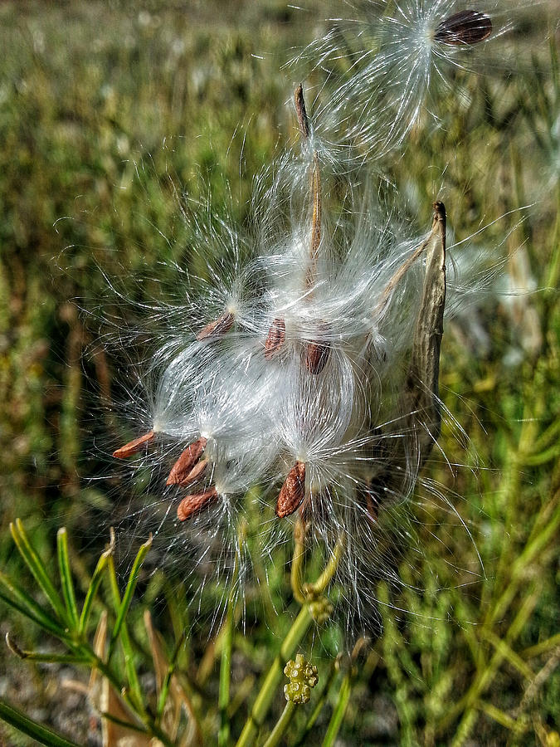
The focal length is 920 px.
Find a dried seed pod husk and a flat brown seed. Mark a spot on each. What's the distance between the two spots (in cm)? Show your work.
Dried seed pod husk: pixel (427, 344), depth ≈ 10.1 cm
Flat brown seed: pixel (292, 490), depth ≈ 10.2 cm
Offset across the image ≈ 2.2 cm
Depth offset = 10.2 - 10.1 = 0.1 cm
Straight-line distance = sqrt(offset across the image^2 + depth offset^2) = sqrt(2.2^2 + 0.1^2) = 2.2 cm
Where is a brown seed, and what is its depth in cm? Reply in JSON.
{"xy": [464, 28], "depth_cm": 10.7}
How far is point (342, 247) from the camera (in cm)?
11.5
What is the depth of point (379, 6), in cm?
12.1
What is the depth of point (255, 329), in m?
0.11
